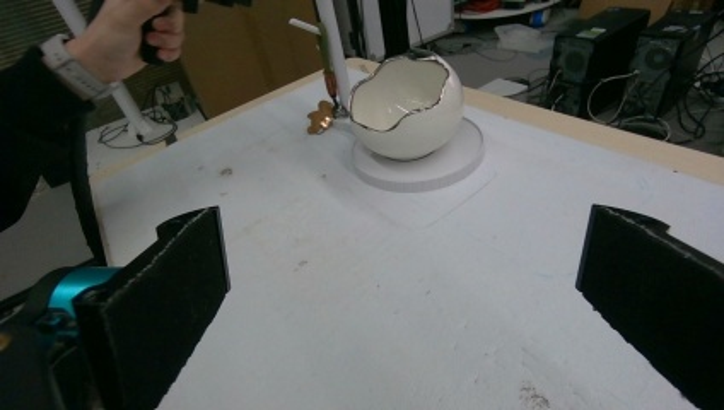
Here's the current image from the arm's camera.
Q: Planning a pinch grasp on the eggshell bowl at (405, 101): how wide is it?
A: Roughly 5.2 in.
